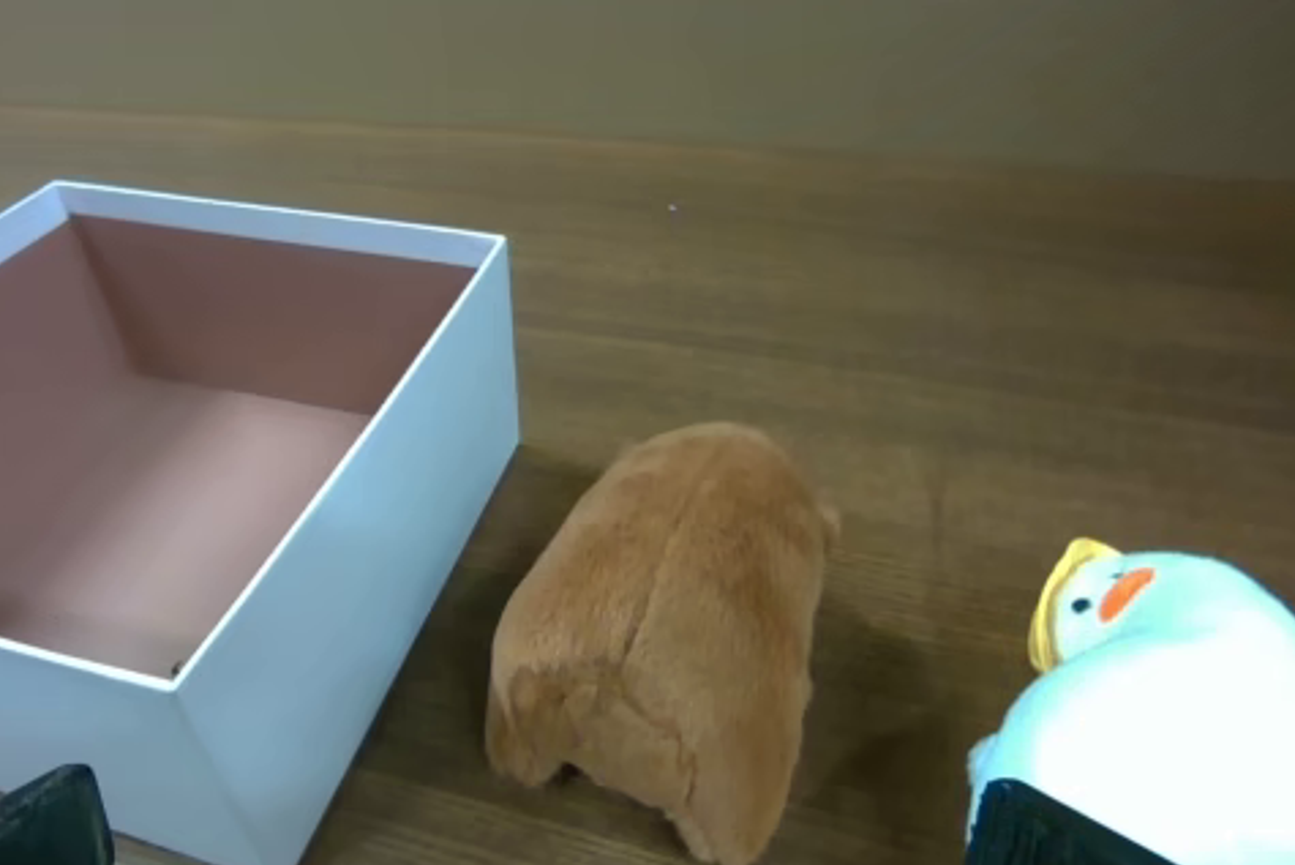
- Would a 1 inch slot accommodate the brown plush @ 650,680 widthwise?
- No
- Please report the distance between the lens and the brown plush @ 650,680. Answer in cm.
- 19.6 centimeters
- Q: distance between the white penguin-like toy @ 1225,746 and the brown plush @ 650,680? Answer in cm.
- 11.0 centimeters
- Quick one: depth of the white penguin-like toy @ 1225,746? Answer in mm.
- 166 millimeters
